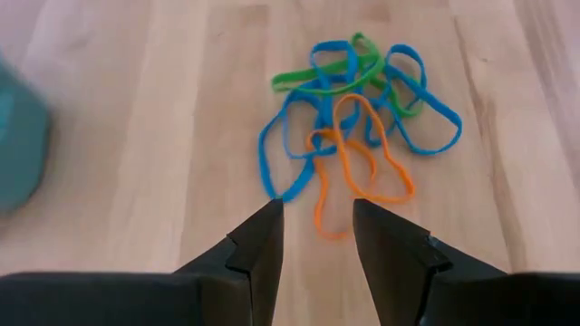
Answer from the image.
Operator: how far ahead of the gripper tips is the teal basket at (18, 148) along its axis
(in millimetres)
Robot: ~65 mm.
Operator: vertical distance from gripper axis to the teal basket at (18, 148) (end-effector frame) in millimetres?
Robot: Up: 7 mm.
Operator: Which way must you shift to be aligned with the teal basket at (18, 148): left or right?
Robot: Left.
